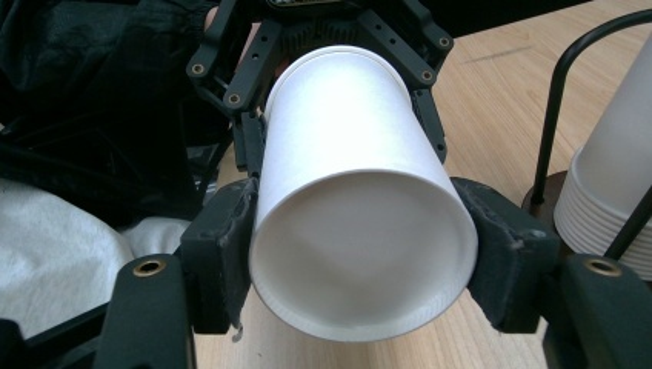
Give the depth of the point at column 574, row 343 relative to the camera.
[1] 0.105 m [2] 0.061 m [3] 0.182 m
2
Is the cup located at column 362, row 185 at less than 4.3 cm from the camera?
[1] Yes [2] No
2
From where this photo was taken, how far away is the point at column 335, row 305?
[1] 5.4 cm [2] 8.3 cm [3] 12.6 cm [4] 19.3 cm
2
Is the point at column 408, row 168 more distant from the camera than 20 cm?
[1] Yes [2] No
2
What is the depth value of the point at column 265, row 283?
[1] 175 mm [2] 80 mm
2
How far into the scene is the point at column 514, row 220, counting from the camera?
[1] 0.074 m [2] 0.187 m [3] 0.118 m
1
